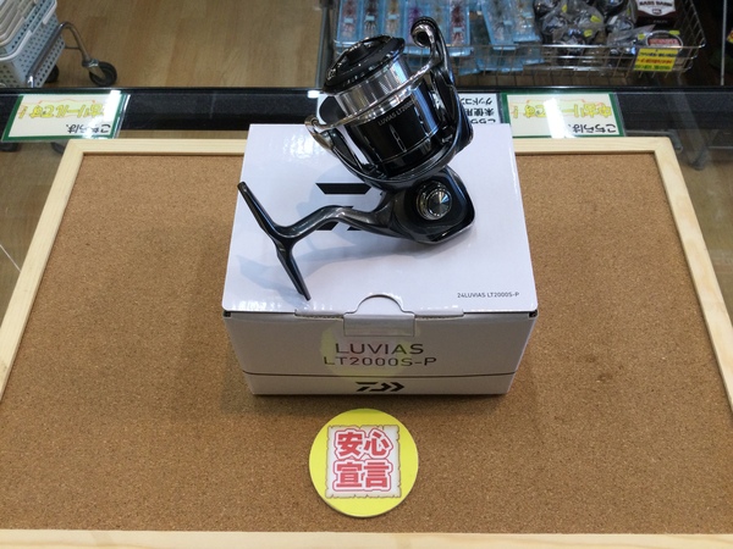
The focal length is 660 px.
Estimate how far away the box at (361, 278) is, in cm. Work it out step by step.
Opposite edges: (222, 291), (536, 289)
Actual size: about 17.9 cm
Size in the image = sqrt((536 - 222)^2 + (291 - 289)^2) = 314 px
Depth = focal length * actual size / size in the image = 660 * 17.9 / 314 = 37.6 cm
